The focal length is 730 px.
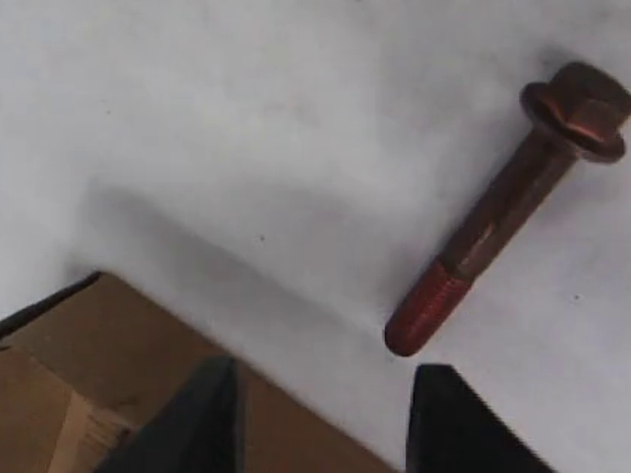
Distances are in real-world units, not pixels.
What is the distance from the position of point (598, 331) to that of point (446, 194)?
0.137 feet

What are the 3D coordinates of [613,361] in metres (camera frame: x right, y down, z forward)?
(0.061, 0.026, 0.153)

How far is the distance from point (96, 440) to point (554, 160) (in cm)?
16.7

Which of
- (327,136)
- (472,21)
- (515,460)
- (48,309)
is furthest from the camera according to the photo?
(48,309)

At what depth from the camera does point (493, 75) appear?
5.54 inches

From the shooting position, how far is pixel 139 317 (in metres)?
0.194

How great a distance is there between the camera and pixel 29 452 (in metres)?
0.225

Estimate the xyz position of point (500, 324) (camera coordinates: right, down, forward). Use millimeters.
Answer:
(40, 19, 161)

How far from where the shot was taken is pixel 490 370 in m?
0.166

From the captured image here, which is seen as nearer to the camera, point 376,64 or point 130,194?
point 376,64

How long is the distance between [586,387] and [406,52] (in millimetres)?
80

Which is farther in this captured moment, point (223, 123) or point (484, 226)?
point (223, 123)

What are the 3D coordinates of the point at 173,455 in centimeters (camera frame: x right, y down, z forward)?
(-1.7, 2.6, 8.8)

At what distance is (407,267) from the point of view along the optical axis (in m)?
0.164

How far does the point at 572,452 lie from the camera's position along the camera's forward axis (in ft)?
0.544

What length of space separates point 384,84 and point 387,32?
0.010 metres

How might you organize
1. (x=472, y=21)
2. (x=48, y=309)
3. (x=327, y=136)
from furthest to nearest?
(x=48, y=309) → (x=327, y=136) → (x=472, y=21)

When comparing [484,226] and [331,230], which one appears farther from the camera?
[331,230]

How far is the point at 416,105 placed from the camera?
0.489ft

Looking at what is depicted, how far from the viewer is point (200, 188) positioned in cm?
17.9

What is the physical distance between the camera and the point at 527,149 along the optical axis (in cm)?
13.4

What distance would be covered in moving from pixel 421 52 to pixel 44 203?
114mm

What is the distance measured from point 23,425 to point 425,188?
0.134m
